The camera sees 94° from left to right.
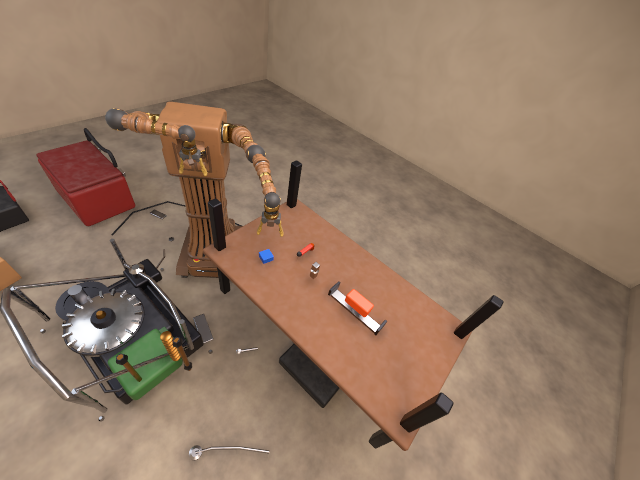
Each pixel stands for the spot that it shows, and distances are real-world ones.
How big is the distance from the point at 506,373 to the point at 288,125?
3.773 meters

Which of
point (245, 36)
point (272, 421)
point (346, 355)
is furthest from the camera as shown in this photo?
point (245, 36)

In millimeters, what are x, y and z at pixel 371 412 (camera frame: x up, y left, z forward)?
(-689, -206, 1196)

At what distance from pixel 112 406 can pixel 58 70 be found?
133.37 inches

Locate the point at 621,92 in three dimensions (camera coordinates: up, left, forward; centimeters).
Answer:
(124.5, -254.5, 252.7)

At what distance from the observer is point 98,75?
11.057ft

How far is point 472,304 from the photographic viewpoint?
2674 mm

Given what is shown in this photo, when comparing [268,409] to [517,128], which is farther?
[517,128]

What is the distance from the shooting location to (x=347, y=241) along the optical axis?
1.795 meters

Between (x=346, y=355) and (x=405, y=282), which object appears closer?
(x=346, y=355)

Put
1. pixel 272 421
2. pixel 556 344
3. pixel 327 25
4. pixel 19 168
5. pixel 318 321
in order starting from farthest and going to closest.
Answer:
1. pixel 327 25
2. pixel 19 168
3. pixel 556 344
4. pixel 272 421
5. pixel 318 321

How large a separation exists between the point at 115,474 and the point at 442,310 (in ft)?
6.249

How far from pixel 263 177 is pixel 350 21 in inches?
136.15

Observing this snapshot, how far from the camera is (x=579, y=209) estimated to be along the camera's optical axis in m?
3.119

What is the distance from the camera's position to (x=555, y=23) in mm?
2584

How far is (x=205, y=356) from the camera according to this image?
2.008 meters

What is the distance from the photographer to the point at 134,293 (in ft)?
6.447

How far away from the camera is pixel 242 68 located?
15.384ft

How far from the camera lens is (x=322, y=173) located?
11.830 feet

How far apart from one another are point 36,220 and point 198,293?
5.084 feet

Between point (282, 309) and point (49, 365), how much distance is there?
5.191 ft

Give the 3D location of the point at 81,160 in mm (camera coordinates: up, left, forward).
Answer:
(659, 1976, 2480)
